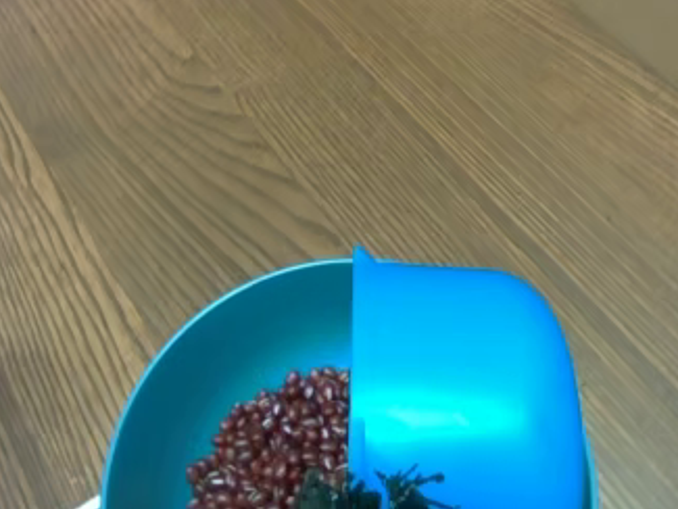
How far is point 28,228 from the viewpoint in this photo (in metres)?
0.41

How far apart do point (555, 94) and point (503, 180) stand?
3.27 inches

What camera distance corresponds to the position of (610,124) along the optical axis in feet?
1.42

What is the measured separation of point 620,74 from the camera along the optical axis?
0.45 metres

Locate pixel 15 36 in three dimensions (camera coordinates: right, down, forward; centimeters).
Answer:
(-22.8, -15.4, 49.5)

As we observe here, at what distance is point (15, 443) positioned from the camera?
1.121 feet

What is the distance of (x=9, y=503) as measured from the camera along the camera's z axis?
1.072 feet

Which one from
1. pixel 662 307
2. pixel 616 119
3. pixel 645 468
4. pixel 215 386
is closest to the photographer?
pixel 215 386

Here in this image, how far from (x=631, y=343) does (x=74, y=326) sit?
30.0 cm

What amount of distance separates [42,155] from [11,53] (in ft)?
0.33

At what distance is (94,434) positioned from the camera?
0.34 meters

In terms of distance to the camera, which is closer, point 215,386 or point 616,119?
point 215,386

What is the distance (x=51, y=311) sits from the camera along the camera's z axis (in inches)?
14.94

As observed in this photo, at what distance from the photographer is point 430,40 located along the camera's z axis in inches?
18.78

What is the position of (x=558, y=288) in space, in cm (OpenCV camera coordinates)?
(12.3, 1.9, 37.1)

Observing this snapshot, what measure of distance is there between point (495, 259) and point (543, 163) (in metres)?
0.08

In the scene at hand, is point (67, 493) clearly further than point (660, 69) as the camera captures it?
No

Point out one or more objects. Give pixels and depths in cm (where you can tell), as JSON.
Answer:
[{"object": "bright blue scoop", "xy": [462, 401]}, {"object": "teal-blue bowl", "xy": [144, 474], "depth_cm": 25.1}]
